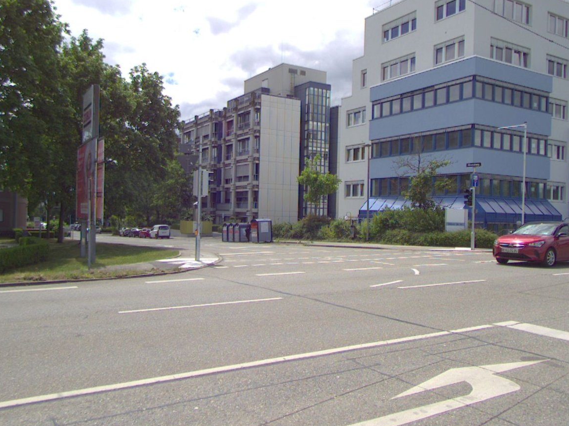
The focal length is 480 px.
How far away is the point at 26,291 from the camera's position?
890cm

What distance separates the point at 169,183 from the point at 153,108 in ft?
159

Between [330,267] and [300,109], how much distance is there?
57.6 metres

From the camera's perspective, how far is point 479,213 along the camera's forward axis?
38.2 meters

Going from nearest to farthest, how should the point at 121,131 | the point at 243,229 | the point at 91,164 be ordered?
the point at 91,164 → the point at 121,131 → the point at 243,229

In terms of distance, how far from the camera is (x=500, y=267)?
14721mm

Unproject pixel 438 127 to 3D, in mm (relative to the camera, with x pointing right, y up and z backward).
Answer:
(12693, 6826, -41653)

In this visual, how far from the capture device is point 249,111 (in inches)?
2535

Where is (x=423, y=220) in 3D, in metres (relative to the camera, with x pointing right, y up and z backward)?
(8.51, -0.47, -31.12)

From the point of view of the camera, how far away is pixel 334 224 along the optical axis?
37131 millimetres

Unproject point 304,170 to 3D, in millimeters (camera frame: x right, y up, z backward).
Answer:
(1662, 3451, -41323)

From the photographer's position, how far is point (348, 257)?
1773 cm

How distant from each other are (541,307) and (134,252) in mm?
15600

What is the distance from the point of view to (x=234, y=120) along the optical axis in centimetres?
6844

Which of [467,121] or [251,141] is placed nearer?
[467,121]

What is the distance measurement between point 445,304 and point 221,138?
223 feet

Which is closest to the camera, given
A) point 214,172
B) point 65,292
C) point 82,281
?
point 65,292

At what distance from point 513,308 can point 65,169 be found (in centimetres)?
2161

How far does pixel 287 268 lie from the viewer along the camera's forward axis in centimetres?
1332

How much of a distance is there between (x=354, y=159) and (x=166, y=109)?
88.4 feet

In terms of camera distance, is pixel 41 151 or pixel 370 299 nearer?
pixel 370 299

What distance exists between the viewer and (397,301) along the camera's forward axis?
8.54 m

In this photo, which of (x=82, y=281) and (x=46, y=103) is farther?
(x=46, y=103)
